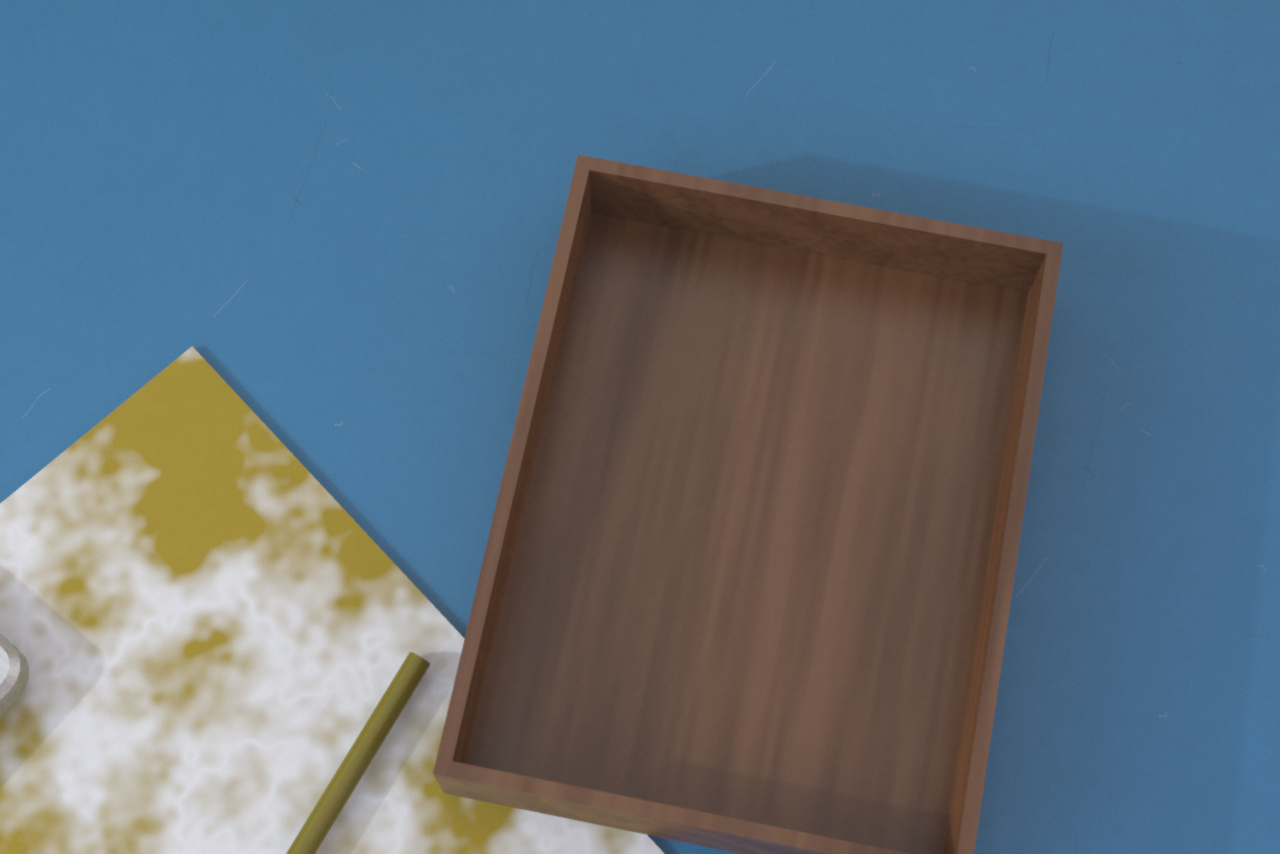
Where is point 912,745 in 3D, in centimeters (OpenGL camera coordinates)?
(6.6, -7.8, -50.1)

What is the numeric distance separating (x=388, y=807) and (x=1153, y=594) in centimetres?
19.8

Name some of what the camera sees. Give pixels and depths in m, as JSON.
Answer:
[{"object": "tray", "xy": [756, 522], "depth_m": 0.520}]

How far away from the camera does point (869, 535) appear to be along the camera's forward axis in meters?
0.519

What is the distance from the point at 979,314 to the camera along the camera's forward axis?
53.8 cm

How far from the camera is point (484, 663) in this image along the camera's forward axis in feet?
1.642

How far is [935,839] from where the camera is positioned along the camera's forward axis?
0.494 meters

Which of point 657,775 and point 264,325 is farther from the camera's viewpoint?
point 264,325

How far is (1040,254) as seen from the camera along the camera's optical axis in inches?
20.34

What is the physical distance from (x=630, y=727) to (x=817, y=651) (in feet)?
0.164

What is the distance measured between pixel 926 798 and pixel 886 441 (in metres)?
0.091

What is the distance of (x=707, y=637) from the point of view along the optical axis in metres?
0.510

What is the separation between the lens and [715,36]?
1.871 feet

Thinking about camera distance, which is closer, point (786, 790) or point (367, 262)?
point (786, 790)

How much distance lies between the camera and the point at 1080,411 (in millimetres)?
535

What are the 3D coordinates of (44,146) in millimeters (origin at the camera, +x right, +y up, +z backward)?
(-162, 76, -559)

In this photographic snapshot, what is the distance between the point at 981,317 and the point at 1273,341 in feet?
0.255
